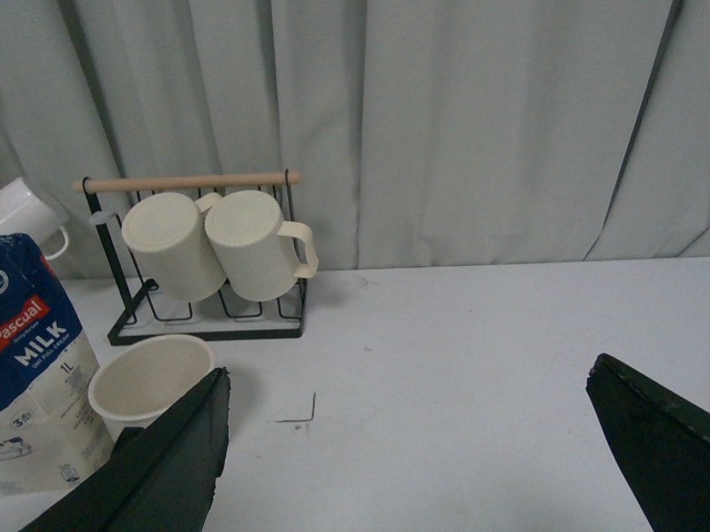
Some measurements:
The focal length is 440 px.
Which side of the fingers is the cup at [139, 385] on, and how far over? Left: 7.9 inches.
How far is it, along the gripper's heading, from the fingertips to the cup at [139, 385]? About 8.3 inches.
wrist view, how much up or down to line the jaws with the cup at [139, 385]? Down: 8.4 inches.
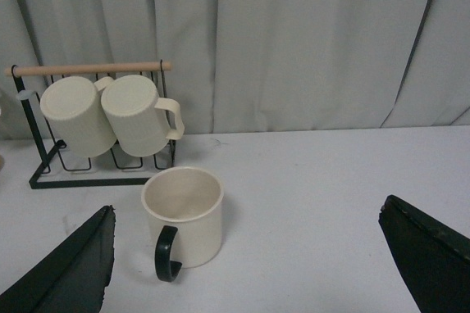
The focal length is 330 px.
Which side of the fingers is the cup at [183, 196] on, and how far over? Left: 1.6 inches.
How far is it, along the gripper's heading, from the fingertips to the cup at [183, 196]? About 10.3 inches.
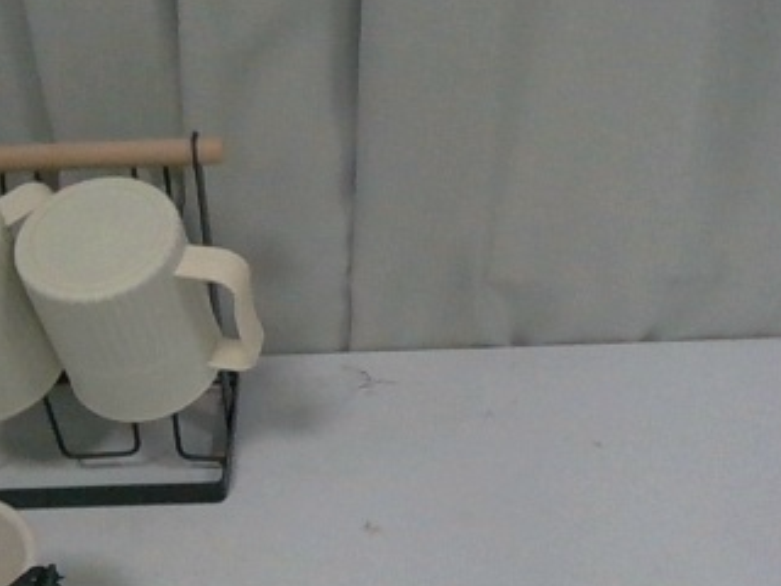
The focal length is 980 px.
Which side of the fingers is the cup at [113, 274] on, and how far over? Left: 4.2 inches.
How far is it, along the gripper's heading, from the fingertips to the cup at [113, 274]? About 12.0 inches.
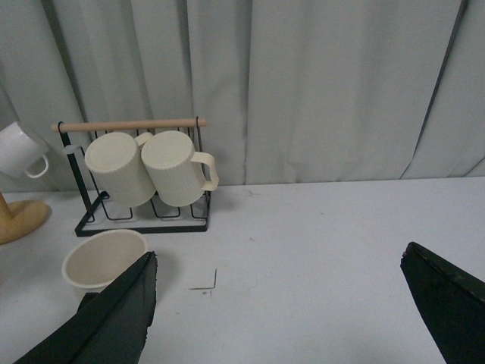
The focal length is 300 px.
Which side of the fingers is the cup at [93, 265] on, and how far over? Left: 7.9 inches.
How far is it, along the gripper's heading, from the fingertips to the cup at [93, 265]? About 8.1 inches.
